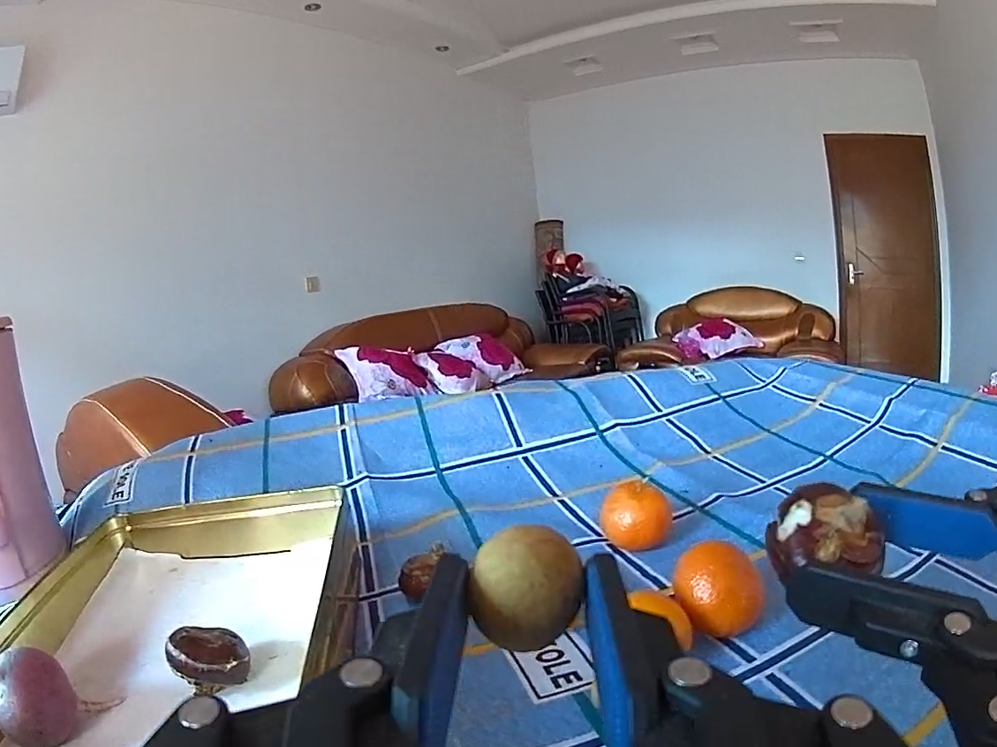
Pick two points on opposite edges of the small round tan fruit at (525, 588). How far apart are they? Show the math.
Real span ≈ 2.8 cm
Opposite edges: (525, 525), (525, 651)
Apparent span = 651 - 525 = 126 px
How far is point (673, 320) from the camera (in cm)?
389.3
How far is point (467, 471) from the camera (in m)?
0.464
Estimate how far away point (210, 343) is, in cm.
233.2
